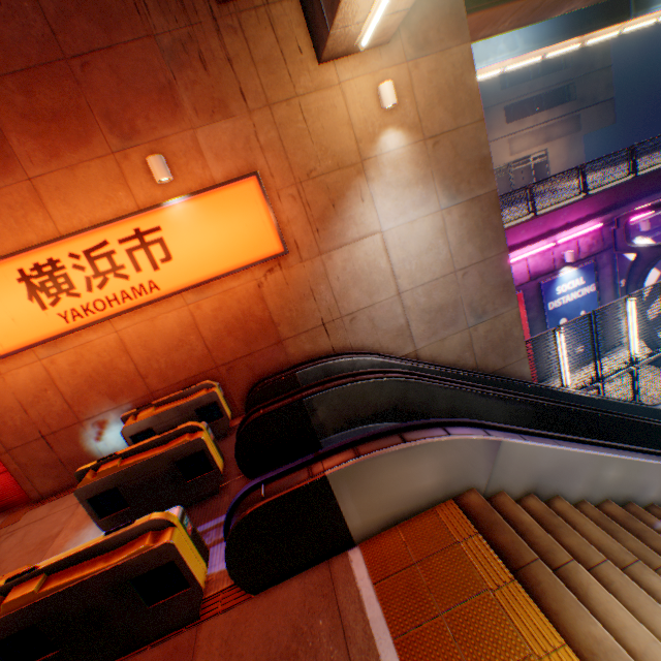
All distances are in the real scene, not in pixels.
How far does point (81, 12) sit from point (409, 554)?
9.35 m

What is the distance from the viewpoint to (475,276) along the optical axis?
8.20 m

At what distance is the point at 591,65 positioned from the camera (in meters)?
33.4

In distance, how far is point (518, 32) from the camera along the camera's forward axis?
15.8 m

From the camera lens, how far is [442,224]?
771 centimetres

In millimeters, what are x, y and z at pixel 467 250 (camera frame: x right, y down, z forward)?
(3309, -1936, 7992)

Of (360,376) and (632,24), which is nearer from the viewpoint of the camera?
(360,376)

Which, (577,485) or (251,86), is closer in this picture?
(577,485)

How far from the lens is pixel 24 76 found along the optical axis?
556cm

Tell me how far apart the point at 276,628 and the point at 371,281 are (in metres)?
6.18

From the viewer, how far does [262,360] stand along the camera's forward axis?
24.7 ft

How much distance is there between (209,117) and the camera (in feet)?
20.5

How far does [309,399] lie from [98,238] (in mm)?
4941

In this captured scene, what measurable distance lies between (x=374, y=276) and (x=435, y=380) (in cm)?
294

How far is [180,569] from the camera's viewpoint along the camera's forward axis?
11.1ft

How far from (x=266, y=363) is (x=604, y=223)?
14778mm

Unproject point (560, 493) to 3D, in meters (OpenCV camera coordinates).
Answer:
(2.94, 2.08, 4.23)

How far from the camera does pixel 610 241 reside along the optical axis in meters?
13.1

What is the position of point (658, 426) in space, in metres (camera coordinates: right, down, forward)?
(7.17, 2.09, 7.22)

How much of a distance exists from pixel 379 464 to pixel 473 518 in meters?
1.16

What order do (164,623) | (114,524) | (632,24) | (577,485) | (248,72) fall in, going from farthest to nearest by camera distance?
(632,24), (248,72), (114,524), (577,485), (164,623)

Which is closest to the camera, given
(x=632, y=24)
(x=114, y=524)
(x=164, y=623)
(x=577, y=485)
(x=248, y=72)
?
(x=164, y=623)

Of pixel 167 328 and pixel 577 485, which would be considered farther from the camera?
pixel 167 328
